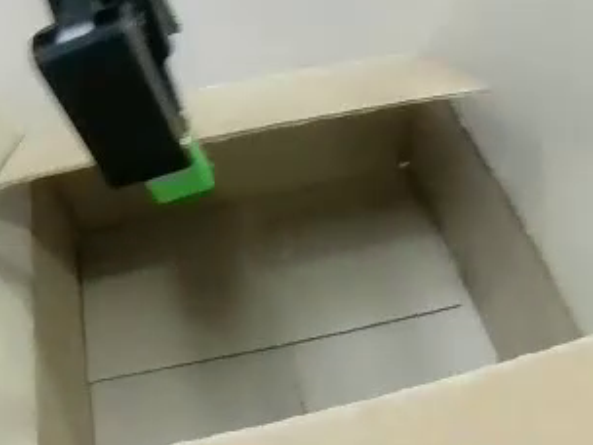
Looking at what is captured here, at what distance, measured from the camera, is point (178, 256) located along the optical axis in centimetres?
46.7

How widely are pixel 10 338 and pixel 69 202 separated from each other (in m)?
0.176

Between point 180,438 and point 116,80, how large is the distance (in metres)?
0.254

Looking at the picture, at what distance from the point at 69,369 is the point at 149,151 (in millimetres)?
211

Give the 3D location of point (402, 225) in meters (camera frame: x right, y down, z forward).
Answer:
(0.073, 0.002, 0.478)

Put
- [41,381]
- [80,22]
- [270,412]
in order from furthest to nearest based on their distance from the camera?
[270,412], [41,381], [80,22]

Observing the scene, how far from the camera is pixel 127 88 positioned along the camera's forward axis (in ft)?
0.620

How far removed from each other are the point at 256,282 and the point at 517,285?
16.8 centimetres

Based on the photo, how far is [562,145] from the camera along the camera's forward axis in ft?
1.039

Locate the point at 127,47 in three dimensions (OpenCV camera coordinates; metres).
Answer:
(-0.044, -0.047, 0.179)

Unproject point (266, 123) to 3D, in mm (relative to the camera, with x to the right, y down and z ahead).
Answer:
(-13, -44, 310)

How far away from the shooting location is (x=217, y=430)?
0.385m

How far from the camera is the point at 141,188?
474 mm

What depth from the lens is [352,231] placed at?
47.6 cm

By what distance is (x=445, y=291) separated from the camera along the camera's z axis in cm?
44.3

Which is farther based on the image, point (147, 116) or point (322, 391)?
point (322, 391)

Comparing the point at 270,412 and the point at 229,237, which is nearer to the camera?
the point at 270,412

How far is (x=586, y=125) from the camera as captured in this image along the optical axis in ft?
0.994

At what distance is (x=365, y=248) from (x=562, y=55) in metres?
0.197

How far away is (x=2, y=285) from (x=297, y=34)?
39.2 centimetres

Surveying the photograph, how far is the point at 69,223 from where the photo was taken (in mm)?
466

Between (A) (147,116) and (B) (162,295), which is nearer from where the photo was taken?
(A) (147,116)

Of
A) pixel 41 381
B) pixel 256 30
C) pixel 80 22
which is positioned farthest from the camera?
pixel 256 30
